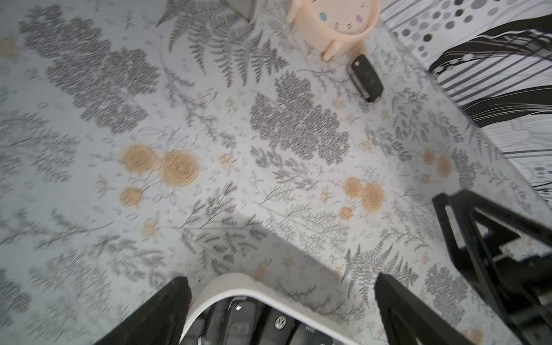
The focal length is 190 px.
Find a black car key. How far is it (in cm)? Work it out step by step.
Position in the image: (363, 73)
Edges: (354, 59), (378, 99)
Apparent size = sqrt((378 - 354)^2 + (99 - 59)^2) = 47 px
Actual size: about 6.7 cm
Distance from the camera = focal length * actual size / apparent size = 190 * 6.7 / 47 = 27.1 cm
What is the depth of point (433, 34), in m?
0.328
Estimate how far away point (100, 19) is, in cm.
20.5
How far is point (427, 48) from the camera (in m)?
0.349
